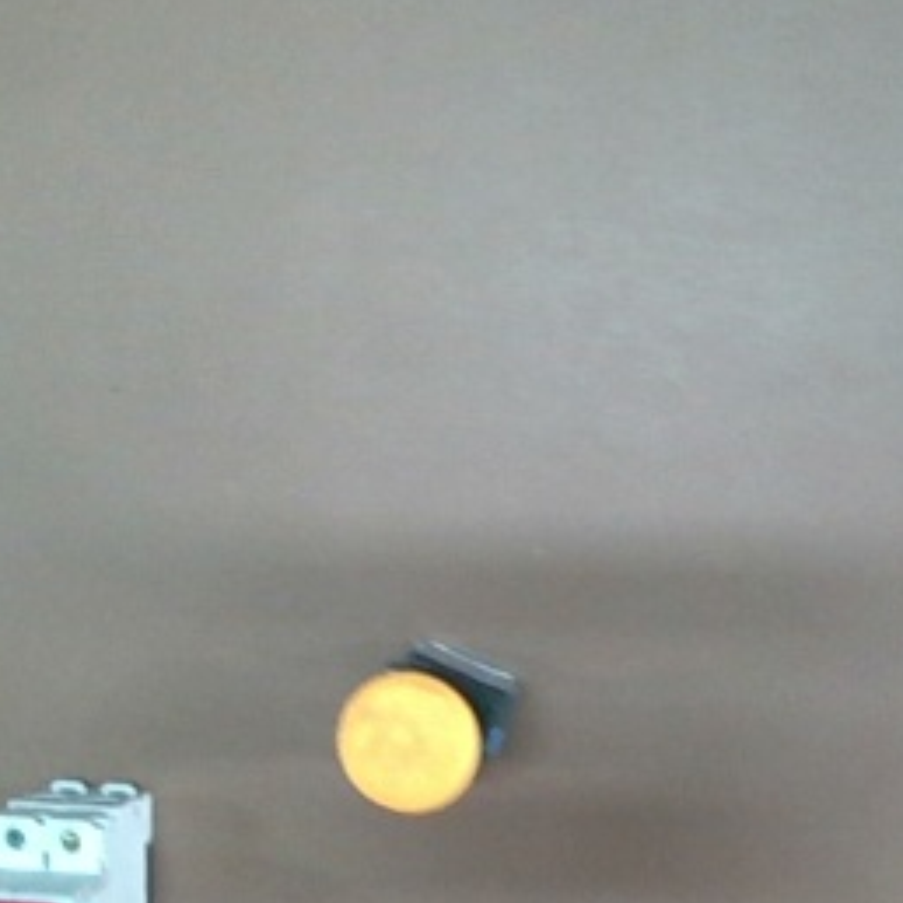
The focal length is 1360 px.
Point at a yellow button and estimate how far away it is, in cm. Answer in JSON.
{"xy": [407, 740], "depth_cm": 37.0}
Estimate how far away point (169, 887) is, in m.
0.462
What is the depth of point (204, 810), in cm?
45.7
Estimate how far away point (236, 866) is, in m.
0.460
